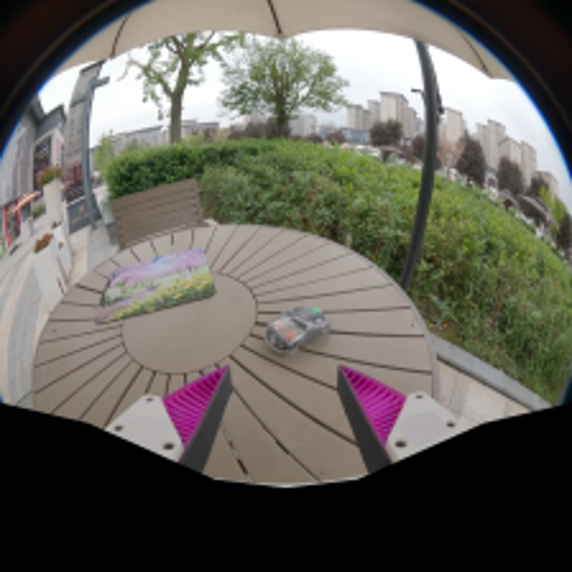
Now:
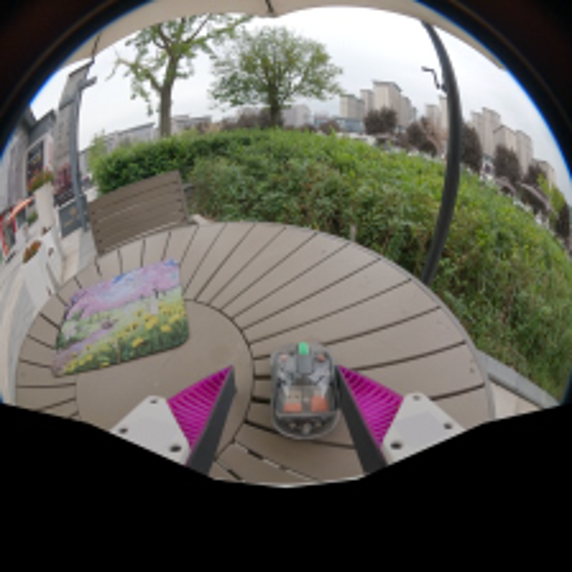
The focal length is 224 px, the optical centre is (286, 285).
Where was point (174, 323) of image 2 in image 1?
[205, 285]
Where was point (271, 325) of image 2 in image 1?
[271, 287]
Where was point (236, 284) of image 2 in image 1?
[247, 264]
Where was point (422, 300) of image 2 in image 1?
[379, 279]
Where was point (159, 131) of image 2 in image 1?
[169, 136]
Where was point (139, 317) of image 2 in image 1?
[177, 282]
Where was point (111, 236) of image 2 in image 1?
[132, 232]
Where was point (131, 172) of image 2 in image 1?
[142, 175]
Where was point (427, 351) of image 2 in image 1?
[376, 308]
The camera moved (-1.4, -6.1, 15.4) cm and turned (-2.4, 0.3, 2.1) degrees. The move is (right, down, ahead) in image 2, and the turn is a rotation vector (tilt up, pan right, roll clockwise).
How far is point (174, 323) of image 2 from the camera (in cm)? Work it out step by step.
Same point in image 1: (205, 285)
Lens distortion: too large to triangulate
Depth ≈ 26.5 cm
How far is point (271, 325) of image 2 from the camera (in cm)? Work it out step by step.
Same point in image 1: (271, 287)
Lens distortion: small
With the camera's turn undone = (271, 287) rotated by (2.4, -0.3, -2.1) degrees = (270, 278)
Disparity in y = 278 − 325 = -47 px
Pixels from centre = 278 − 285 = -7 px
Depth = (focal length × move down − pixels from centre × move ahead) ÷ disparity = (224 × (-6.1) − (-7) × 15.4) ÷ (-47) = (-1366.4 − (-107.8)) ÷ (-47) = -1258.6 ÷ (-47) = 26.8 cm
